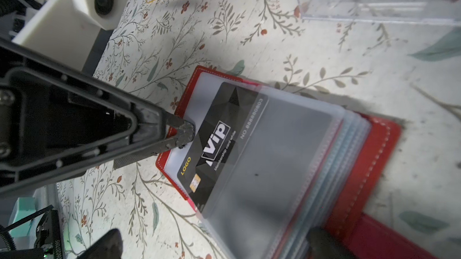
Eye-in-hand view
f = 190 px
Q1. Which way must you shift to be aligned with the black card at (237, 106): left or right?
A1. Right.

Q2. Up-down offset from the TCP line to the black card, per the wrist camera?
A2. 4.2 centimeters up.

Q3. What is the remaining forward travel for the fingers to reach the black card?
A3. 6.4 centimeters.

